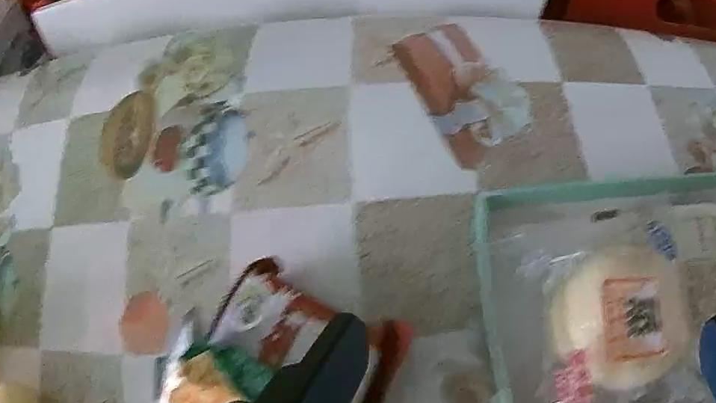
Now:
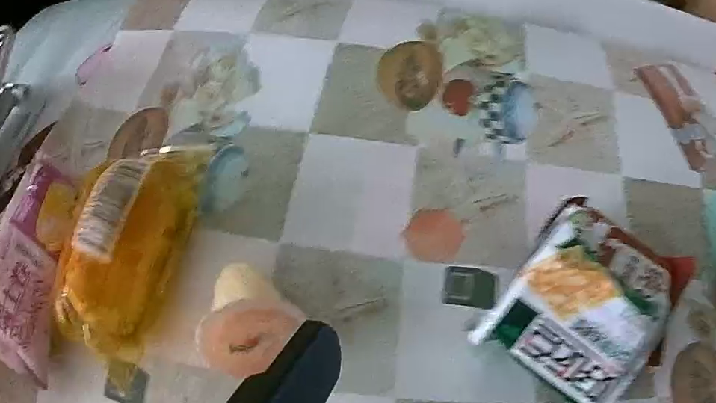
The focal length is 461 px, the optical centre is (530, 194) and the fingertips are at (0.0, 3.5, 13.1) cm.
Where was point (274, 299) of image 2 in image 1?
out of view
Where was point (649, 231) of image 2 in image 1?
[387, 273]
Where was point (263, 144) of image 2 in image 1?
[24, 248]
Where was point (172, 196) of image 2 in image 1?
out of view
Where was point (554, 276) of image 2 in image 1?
[184, 393]
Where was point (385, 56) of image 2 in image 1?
[107, 120]
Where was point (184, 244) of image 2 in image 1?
out of view
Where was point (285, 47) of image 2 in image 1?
[35, 136]
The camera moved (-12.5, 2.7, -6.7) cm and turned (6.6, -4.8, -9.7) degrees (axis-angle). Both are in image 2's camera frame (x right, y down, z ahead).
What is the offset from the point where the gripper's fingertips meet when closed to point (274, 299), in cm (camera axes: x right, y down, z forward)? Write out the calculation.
Match in image 1: out of view, so can't triangulate
Depth by eye: about 15.0 cm
Right of the camera: about -9.6 cm
Down from the camera: about 3.9 cm
From the fingertips = (right, down, depth) - fingertips = (-9.6, 3.9, 15.0) - (0.0, 3.5, 13.1) = (-9.6, 0.4, 1.9) cm
Between the fingers? no
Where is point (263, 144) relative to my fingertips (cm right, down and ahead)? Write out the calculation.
Match in image 1: (24, 248)
Lens distortion: too large to triangulate
Depth by eye: about 21.8 cm
Right of the camera: about -14.4 cm
Down from the camera: about -2.7 cm
From the fingertips = (right, down, depth) - fingertips = (-14.4, -2.7, 21.8) - (0.0, 3.5, 13.1) = (-14.4, -6.2, 8.7) cm
Between the fingers? no
